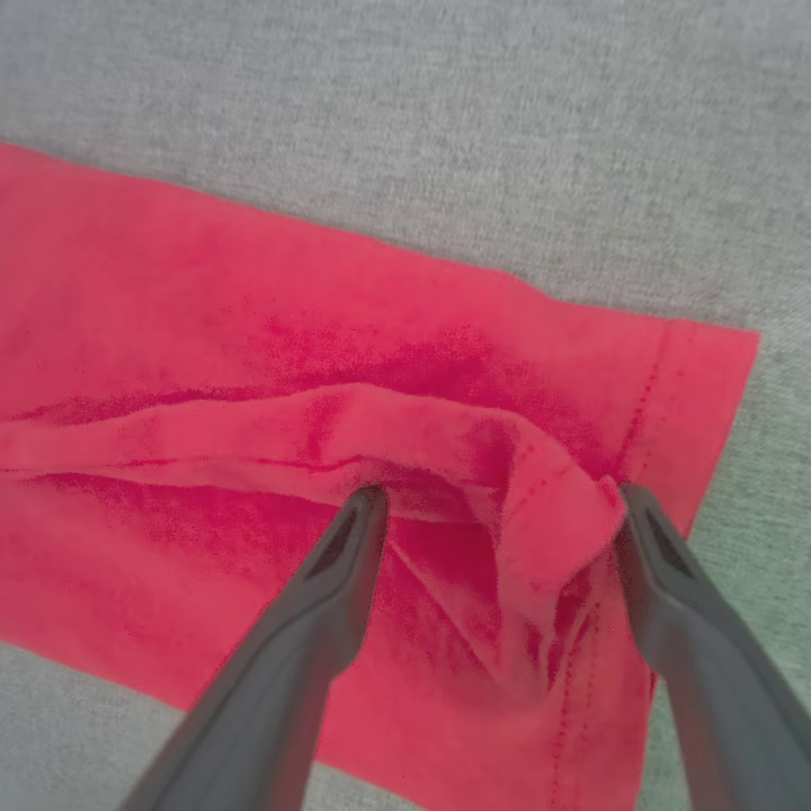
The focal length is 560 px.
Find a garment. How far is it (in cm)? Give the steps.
Pixel: (104, 367)
Endpoints: (143, 692), (265, 213)
Apparent size = sqrt((265 - 143)**2 + (692 - 213)**2) = 494 px
True size ~ 12.9 cm
Distance from the camera = focal length * true size / apparent size = 560 * 12.9 / 494 = 14.6 cm
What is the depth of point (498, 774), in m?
0.126
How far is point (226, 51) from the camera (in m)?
0.144
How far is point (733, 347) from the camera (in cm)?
11.6
